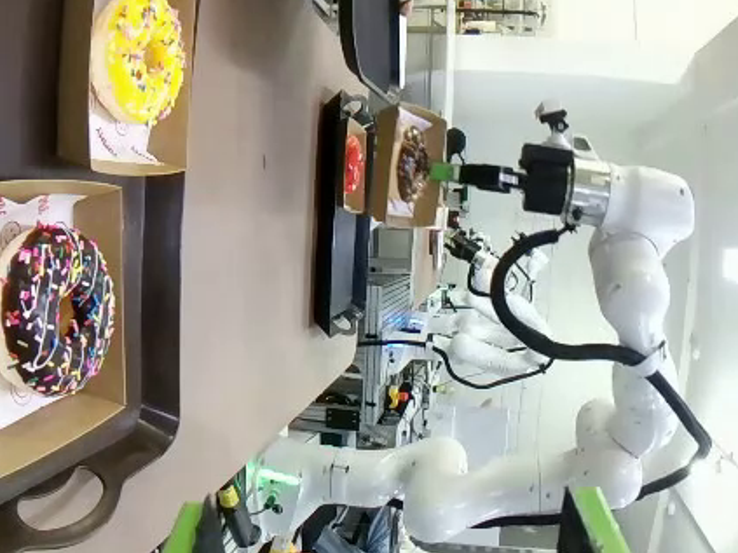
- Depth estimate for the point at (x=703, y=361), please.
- 3.680 m
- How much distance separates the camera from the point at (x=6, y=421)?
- 0.308 m
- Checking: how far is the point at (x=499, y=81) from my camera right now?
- 4.503 m
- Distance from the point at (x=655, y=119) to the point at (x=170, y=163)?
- 4.628 m
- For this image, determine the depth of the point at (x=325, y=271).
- 0.972 m
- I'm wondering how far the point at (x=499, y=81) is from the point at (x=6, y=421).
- 4.622 m
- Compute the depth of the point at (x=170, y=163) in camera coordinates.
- 0.456 m
